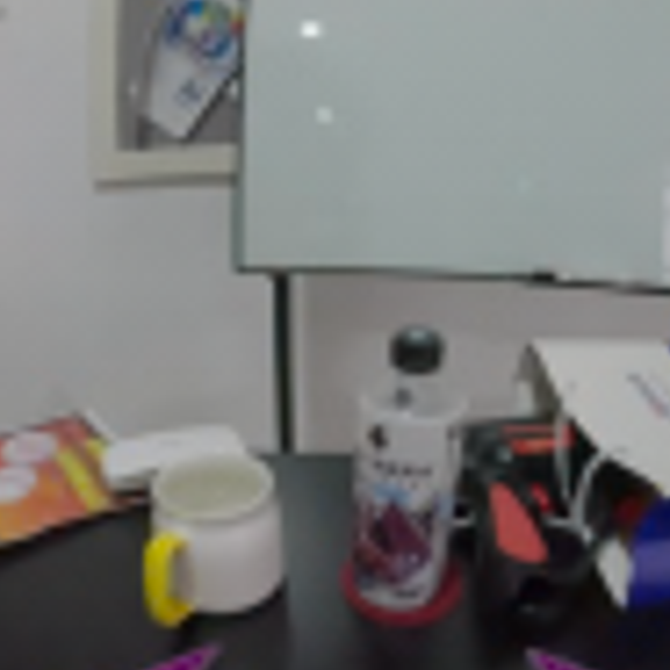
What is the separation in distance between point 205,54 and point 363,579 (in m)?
1.061

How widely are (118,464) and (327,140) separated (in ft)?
1.607

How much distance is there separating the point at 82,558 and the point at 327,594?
198 mm

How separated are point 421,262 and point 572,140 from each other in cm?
27.4

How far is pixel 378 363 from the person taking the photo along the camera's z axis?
1.335 metres

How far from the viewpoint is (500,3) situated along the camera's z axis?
2.474ft

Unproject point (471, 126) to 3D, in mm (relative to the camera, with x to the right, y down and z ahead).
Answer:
(176, -282, 794)

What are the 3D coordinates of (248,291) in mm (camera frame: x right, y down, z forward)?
(-180, -93, 1304)

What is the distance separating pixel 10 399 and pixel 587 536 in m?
1.364

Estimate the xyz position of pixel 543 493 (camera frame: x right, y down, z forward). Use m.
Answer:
(0.172, 0.128, 0.488)

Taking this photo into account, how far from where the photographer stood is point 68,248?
1.277 m

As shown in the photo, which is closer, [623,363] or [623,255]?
[623,363]

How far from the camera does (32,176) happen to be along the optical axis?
122.6 cm

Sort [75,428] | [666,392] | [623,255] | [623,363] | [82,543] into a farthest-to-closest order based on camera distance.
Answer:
[623,255]
[75,428]
[623,363]
[666,392]
[82,543]

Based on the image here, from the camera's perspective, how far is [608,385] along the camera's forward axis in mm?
559

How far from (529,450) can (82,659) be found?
37.8 cm

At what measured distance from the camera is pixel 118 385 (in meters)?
1.376

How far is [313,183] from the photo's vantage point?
31.98 inches

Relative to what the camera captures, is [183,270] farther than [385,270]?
Yes

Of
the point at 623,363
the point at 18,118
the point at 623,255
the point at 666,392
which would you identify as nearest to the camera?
the point at 666,392

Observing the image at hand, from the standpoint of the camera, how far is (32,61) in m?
1.140

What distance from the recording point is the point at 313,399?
1.363 metres

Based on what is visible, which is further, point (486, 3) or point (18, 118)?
point (18, 118)
